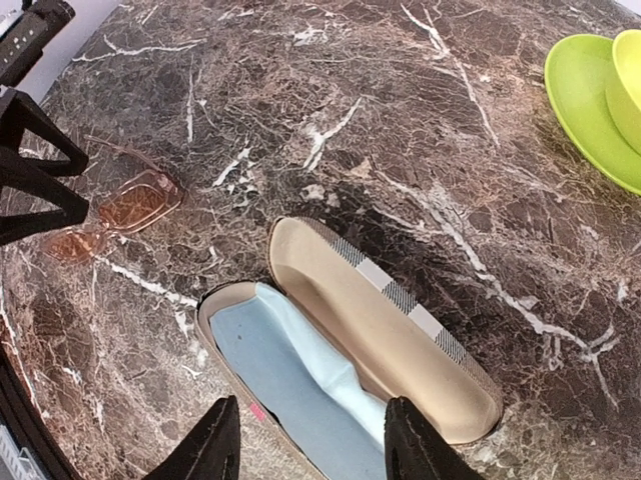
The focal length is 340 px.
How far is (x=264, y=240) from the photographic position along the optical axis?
230 mm

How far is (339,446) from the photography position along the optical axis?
0.153 metres

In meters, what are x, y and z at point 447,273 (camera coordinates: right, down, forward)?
(0.082, 0.020, 0.195)

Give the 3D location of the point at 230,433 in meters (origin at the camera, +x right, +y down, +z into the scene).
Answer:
(-0.023, 0.055, 0.085)

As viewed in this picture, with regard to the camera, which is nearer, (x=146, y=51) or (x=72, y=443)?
(x=72, y=443)

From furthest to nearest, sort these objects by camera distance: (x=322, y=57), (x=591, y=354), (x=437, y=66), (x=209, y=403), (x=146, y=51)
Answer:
(x=146, y=51)
(x=322, y=57)
(x=437, y=66)
(x=209, y=403)
(x=591, y=354)

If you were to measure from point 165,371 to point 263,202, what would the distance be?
143 mm

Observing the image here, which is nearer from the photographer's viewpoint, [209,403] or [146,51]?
[209,403]

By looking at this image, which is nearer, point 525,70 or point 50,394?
point 525,70

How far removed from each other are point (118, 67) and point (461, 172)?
1.316ft

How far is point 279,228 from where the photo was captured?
0.187 m

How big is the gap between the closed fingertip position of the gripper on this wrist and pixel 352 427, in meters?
0.092

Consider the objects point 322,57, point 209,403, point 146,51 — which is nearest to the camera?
point 209,403

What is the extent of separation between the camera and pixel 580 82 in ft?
0.628

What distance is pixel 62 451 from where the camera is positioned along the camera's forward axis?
227 mm

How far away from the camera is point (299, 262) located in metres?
0.187

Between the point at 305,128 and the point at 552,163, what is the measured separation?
180 mm

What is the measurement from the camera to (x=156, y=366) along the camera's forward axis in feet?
0.739

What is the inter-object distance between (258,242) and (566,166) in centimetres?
22.3

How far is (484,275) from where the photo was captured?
0.618ft

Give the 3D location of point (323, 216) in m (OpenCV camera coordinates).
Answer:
(0.008, -0.016, 0.224)

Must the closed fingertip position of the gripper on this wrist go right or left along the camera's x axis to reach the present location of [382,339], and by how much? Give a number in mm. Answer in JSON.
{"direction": "right", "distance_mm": 36}

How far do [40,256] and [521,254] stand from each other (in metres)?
0.437

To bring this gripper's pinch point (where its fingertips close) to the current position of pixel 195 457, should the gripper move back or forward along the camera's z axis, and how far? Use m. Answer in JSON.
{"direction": "back", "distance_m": 0.032}

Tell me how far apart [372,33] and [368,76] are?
5.3 cm

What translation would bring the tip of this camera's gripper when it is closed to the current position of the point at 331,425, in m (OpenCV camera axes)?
(0.010, 0.046, 0.070)

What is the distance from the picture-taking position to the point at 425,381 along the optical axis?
0.156 metres
